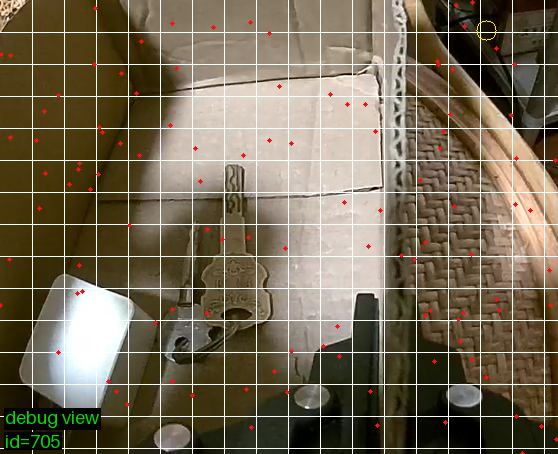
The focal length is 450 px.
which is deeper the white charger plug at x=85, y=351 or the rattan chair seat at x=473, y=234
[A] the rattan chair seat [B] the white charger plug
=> A
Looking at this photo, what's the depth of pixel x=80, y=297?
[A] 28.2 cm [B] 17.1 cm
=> B
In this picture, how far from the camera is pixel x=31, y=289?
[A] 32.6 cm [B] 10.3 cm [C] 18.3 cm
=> C
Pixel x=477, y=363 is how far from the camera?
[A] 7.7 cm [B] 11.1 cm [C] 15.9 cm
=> C
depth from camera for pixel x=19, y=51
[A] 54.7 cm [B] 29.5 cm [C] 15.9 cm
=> C
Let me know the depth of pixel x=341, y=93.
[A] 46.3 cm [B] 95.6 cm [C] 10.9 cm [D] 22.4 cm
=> D
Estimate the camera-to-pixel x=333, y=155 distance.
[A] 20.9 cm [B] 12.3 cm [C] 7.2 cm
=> A
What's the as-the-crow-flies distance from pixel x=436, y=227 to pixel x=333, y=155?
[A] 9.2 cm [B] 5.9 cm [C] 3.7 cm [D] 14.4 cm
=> B
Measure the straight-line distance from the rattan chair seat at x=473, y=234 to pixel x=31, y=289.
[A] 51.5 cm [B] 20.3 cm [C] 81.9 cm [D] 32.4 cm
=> B
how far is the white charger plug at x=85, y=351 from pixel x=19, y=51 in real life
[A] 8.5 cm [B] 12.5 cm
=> B
